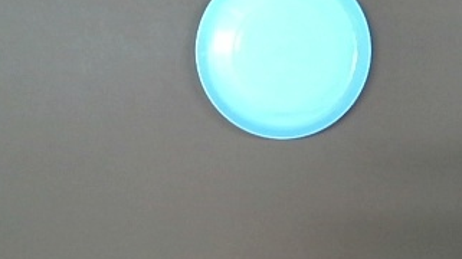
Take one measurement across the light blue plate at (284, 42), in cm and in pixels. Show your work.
Actual size ≈ 18.5 cm
Opposite edges: (196, 51), (370, 51)
Size in the image = 370 − 196 = 174 px
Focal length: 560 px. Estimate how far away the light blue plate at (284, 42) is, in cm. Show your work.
Depth = focal length × actual size ÷ size in the image = 560 × 18.5 ÷ 174 = 59.5 cm
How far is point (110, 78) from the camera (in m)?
0.62
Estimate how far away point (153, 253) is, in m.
0.63
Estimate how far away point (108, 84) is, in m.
0.62
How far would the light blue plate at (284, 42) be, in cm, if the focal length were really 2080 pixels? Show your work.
Depth = focal length × actual size ÷ size in the image = 2080 × 18.5 ÷ 174 = 221.1 cm
